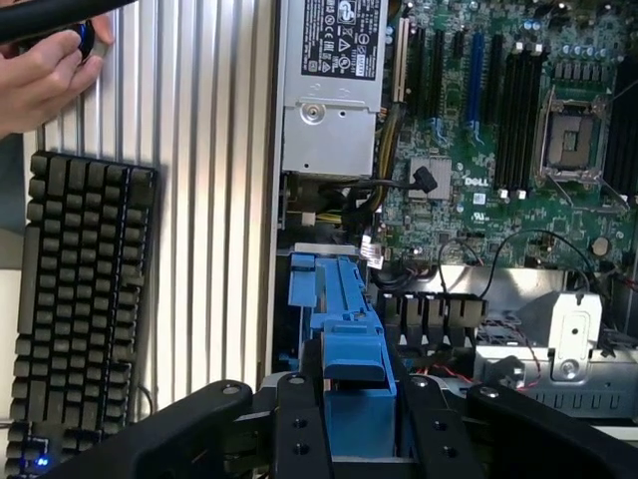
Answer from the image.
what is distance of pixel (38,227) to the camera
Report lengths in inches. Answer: 15.8 in
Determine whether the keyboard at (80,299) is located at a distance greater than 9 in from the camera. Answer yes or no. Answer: Yes
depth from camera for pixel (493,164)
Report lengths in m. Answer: 0.428 m
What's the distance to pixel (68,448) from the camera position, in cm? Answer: 43.5 cm
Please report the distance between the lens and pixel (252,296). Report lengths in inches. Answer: 17.8 in
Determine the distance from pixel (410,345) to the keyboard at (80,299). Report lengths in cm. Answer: 34.3 cm
